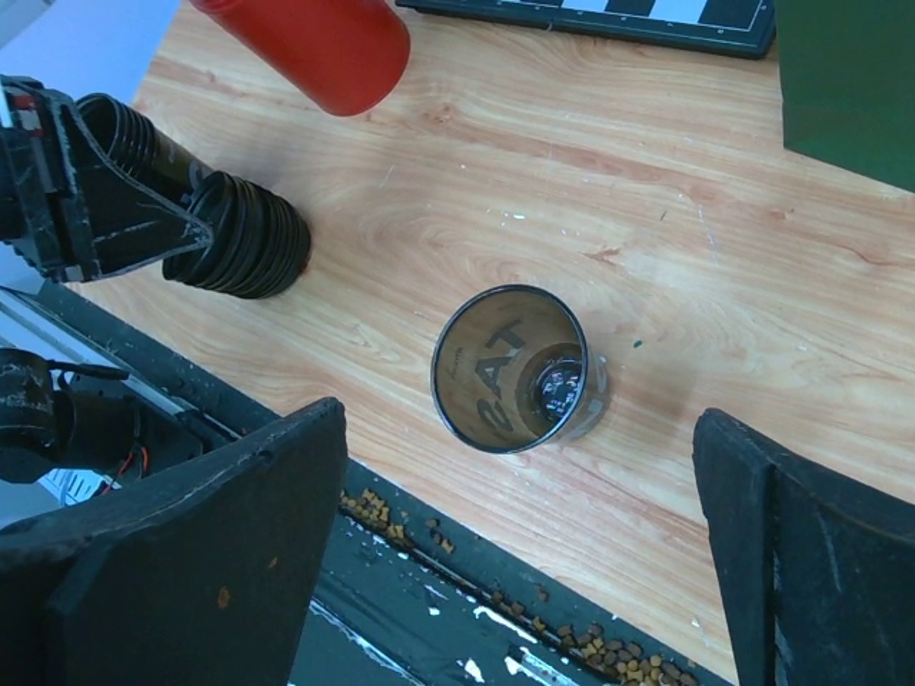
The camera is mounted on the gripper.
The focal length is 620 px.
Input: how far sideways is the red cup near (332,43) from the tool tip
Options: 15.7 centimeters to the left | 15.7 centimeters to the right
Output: 15.7 centimeters to the left
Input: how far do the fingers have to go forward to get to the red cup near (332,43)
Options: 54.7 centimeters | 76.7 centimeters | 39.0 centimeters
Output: 39.0 centimeters
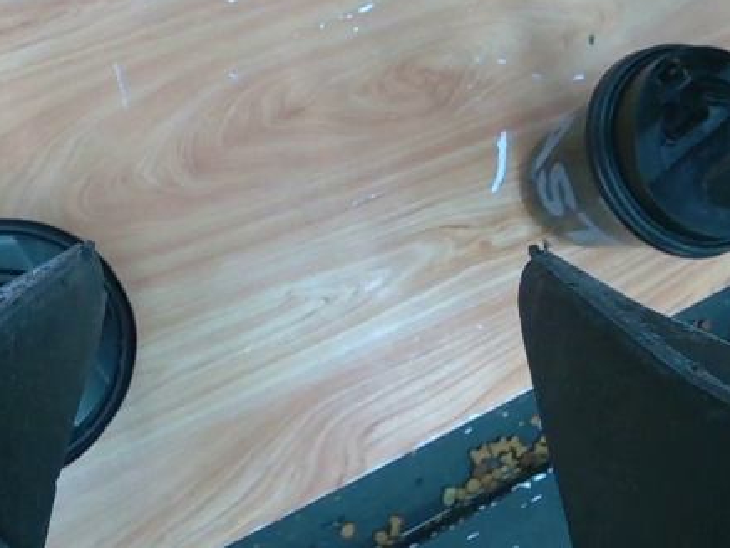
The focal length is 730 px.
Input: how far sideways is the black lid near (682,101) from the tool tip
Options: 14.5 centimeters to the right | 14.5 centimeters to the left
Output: 14.5 centimeters to the right
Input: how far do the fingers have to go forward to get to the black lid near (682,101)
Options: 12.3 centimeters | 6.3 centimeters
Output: 12.3 centimeters
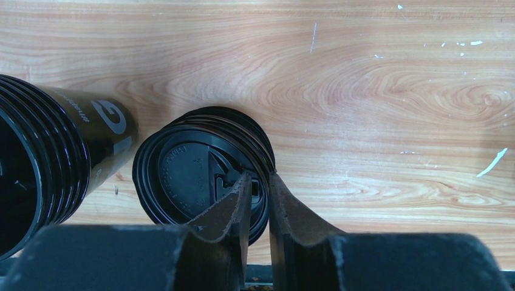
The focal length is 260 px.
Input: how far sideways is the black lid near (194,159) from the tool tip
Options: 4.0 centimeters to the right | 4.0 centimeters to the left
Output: 4.0 centimeters to the left
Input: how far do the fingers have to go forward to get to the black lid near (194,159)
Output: 1.4 centimeters
